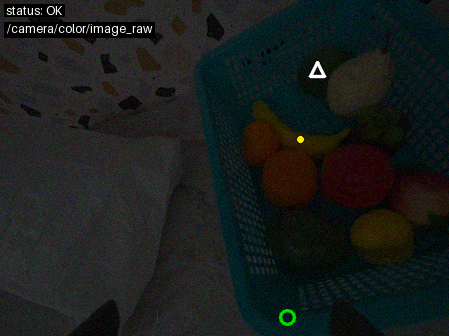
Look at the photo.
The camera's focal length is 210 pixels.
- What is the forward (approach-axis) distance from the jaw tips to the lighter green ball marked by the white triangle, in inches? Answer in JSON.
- {"answer_in": 11.0}
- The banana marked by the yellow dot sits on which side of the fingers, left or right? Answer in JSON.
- {"answer": "right"}
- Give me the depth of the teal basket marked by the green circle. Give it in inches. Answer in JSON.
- {"answer_in": 6.7}
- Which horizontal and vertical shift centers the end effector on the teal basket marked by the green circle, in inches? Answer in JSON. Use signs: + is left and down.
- {"left_in": -2.0, "down_in": 3.0}
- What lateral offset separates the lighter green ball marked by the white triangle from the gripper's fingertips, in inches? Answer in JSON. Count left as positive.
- {"left_in": -5.4}
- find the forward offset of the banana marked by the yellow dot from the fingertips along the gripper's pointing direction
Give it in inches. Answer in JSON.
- {"answer_in": 8.9}
